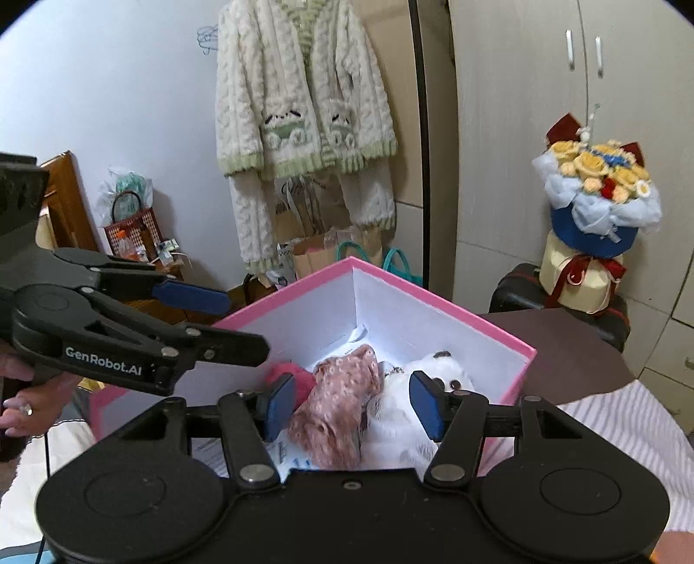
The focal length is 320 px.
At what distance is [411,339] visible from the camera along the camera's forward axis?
0.302m

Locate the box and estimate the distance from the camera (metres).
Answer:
[438, 299], 0.255 metres

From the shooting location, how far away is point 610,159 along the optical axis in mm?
377

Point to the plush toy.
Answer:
(438,378)

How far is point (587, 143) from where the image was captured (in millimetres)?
425

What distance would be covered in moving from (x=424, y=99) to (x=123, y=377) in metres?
0.688

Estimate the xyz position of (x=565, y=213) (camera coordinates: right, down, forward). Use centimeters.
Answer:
(37.4, -15.9, 45.8)

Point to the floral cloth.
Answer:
[343, 399]

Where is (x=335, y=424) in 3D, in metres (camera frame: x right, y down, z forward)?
(-0.011, 0.077, 0.200)

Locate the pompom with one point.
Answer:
(306, 382)

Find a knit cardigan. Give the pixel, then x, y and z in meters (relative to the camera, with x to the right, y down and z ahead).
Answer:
(304, 108), at (-0.128, -0.532, 0.756)

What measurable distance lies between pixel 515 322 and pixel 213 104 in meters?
1.372

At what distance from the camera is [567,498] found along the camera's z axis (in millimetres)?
40

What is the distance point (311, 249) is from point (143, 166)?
2.606 feet

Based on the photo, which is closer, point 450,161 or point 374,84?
point 374,84

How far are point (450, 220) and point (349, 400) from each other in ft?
3.445

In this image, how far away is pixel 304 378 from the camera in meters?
0.276

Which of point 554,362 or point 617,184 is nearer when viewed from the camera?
point 554,362

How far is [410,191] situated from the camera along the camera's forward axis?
3.537 ft

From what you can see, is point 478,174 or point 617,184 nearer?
point 617,184

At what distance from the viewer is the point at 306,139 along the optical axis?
2.613 ft

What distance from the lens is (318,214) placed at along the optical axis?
1.429 m
